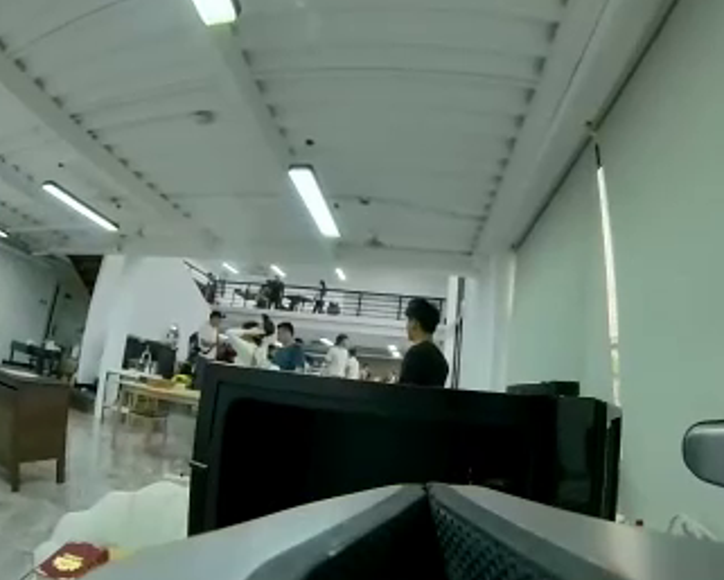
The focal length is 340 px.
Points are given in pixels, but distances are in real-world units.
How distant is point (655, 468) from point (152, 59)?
3769 millimetres

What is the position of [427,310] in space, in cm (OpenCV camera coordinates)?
(39.6, 12.2, 203.6)

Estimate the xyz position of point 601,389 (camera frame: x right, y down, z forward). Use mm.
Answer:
(1267, 528, 1487)

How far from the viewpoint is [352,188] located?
11.552 feet

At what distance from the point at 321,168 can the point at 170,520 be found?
2984mm

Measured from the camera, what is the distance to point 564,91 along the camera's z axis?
5.366 feet

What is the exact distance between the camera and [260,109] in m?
2.46

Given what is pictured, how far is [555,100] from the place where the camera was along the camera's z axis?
175.5 cm

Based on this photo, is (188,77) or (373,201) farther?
(373,201)

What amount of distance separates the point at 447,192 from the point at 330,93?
1.56m

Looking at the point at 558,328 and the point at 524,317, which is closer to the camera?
the point at 558,328

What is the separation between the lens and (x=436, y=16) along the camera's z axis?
1615 mm

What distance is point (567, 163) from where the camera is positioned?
2.06m

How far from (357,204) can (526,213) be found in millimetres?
1846

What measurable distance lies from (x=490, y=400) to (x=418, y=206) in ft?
11.70

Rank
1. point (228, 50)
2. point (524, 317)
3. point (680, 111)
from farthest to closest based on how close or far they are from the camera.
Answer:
point (524, 317), point (228, 50), point (680, 111)

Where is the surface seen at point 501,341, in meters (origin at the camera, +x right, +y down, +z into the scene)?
(1.480, 0.549, 3.370)

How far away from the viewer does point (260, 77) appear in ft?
7.34

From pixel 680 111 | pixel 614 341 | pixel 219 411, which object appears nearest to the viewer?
pixel 219 411

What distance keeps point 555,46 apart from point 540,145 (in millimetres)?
684

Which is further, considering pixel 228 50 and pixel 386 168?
pixel 386 168

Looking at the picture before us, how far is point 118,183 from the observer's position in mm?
3501

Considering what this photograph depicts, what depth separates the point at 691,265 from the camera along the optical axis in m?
0.91
